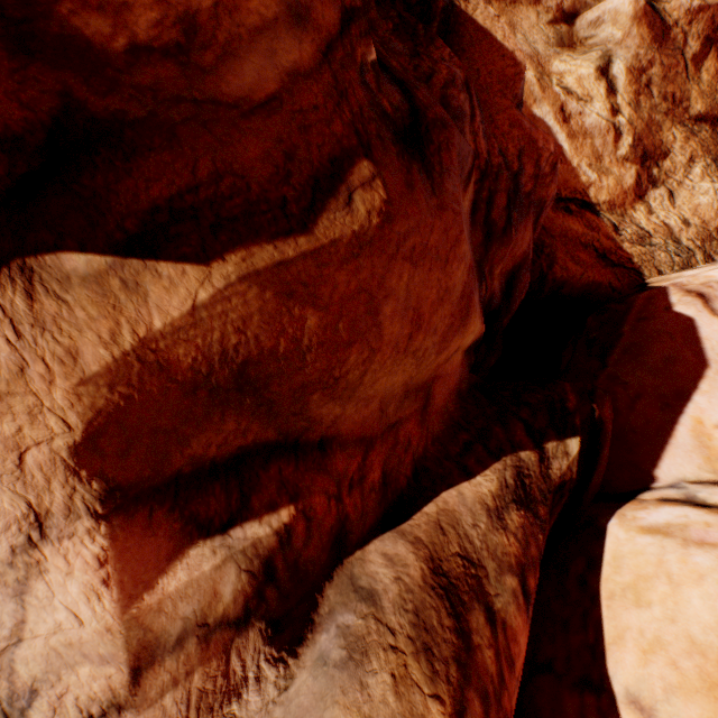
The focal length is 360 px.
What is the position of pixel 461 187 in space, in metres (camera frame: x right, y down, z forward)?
(1.03, -1.72, 3.61)

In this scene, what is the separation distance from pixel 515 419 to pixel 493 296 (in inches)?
84.3

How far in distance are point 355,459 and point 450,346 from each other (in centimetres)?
146

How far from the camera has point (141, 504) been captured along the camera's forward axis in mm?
1897

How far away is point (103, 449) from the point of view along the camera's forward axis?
1835mm

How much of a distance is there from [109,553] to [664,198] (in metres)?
13.8

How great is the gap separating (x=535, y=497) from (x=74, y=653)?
11.2ft

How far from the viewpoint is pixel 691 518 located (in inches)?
154

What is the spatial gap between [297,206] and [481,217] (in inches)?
123

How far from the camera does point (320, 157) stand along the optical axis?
2.37 metres

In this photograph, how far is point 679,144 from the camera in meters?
9.74

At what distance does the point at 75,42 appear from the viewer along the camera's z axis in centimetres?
194

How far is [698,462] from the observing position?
498cm

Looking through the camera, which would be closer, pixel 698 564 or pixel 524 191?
pixel 698 564

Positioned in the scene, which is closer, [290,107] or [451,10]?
[290,107]

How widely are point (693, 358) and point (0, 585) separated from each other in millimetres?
8843

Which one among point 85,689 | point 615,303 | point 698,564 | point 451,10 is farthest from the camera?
point 615,303

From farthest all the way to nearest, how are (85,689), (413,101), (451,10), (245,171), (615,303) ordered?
(615,303) > (451,10) > (413,101) > (245,171) > (85,689)

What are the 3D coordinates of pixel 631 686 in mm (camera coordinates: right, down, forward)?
(2242, 2695, 2959)

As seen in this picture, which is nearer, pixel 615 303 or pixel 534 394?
pixel 534 394

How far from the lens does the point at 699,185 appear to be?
9.84 metres

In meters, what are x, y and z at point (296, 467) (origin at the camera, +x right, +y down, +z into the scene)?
(-0.44, 0.77, 2.54)

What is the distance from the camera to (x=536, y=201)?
20.0ft
